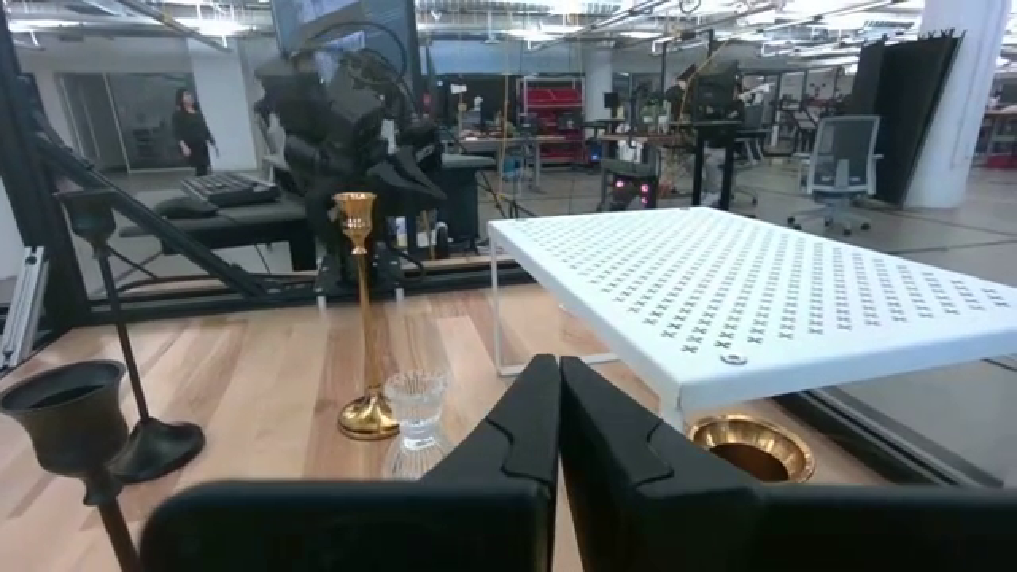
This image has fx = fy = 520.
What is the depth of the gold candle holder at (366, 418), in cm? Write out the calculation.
Real size ≈ 19.5 cm
Edges: (363, 192), (368, 438)
Size in the image = sqrt((368 - 363)^2 + (438 - 192)^2) = 246 px
Depth = focal length * real size / size in the image = 520 * 19.5 / 246 = 41.2 cm
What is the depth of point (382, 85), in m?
0.54
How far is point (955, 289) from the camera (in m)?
0.27
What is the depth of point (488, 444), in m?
0.07
